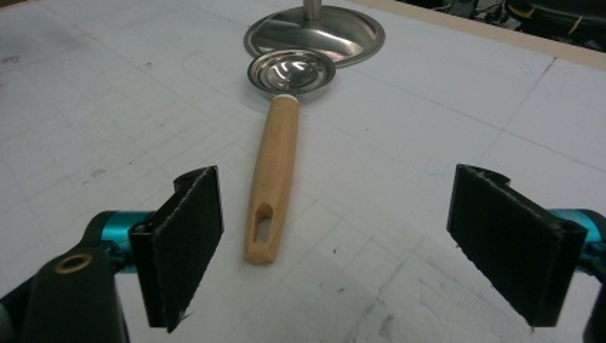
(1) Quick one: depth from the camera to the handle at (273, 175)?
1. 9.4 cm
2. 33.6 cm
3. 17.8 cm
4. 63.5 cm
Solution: 3.
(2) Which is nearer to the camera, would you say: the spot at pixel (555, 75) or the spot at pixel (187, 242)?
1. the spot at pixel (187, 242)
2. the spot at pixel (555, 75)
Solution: 1.
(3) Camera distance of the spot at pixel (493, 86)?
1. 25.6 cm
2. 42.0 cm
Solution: 1.
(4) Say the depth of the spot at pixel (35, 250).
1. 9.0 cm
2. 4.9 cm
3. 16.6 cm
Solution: 3.
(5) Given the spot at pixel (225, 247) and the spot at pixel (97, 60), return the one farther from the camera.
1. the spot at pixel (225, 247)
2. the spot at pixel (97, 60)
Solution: 2.
